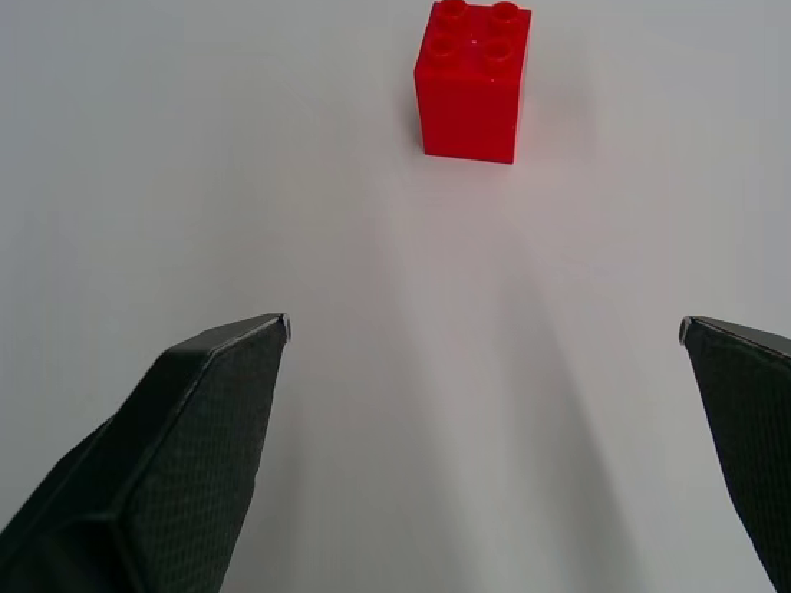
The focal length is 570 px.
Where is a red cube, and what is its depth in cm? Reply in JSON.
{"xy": [474, 59], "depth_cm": 16.2}
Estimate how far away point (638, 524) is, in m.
0.13
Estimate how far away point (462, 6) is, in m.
0.17
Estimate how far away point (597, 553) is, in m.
0.13
